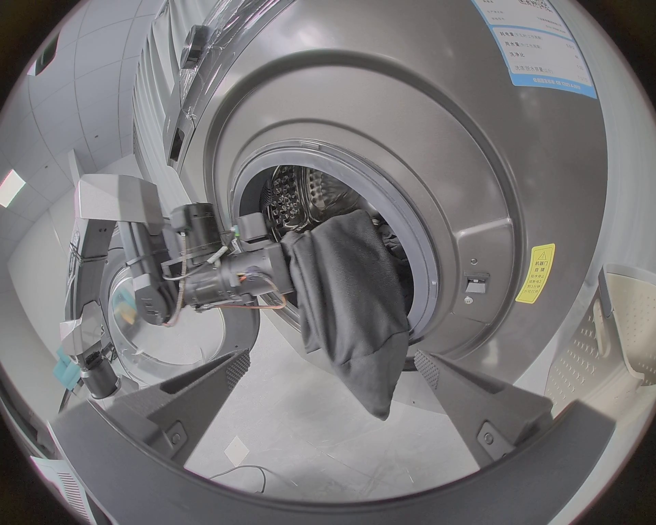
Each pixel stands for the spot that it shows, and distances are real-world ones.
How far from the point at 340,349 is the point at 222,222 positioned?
1.031 ft

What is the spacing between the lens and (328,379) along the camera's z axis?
1.812 ft

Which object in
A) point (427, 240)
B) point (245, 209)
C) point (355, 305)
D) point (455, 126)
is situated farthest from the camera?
point (245, 209)

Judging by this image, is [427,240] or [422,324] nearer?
[427,240]

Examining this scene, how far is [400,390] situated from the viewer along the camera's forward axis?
340 mm

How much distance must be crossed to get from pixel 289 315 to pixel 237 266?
10.59 inches

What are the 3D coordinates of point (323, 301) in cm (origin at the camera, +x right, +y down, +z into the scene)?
(-0.4, 3.7, 16.4)

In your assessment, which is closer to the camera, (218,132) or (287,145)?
(287,145)

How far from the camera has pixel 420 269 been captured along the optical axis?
0.143 metres

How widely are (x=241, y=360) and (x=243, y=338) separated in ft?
1.214

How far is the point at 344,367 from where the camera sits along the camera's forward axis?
166 mm

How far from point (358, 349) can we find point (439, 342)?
0.110 meters

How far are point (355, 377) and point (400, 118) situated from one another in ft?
0.743

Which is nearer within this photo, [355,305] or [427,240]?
[427,240]

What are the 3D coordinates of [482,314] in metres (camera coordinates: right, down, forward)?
(0.143, 0.048, 0.127)

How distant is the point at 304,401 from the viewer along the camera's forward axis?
0.506 m

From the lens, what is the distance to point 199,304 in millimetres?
182

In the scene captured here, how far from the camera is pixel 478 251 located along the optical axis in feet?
0.348

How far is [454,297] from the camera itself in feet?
0.456

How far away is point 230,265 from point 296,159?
5.05 inches

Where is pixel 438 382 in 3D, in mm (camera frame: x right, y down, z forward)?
(56, 60, 69)

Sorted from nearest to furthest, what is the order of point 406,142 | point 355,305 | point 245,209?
1. point 406,142
2. point 355,305
3. point 245,209

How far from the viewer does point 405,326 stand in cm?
18.4
